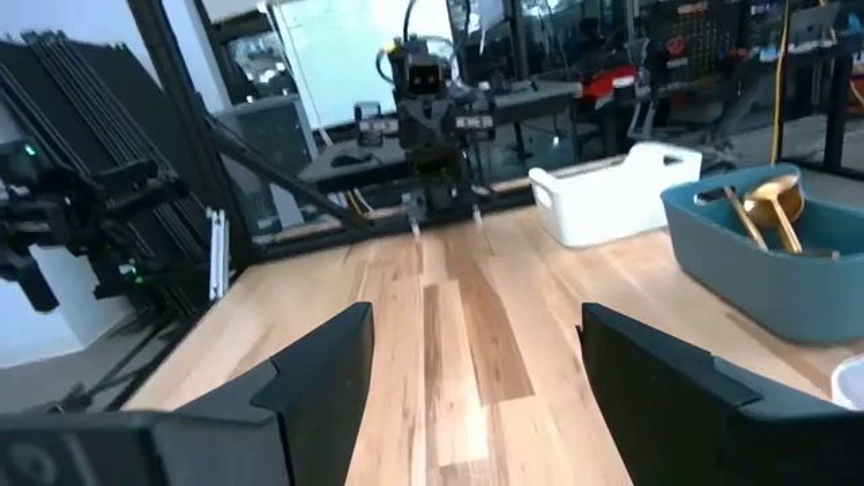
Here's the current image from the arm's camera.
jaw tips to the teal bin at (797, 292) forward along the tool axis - 17.4 centimetres
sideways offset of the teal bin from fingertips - 23.6 centimetres to the right
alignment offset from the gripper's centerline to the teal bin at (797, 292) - 23.6 centimetres to the right and 8.2 centimetres down
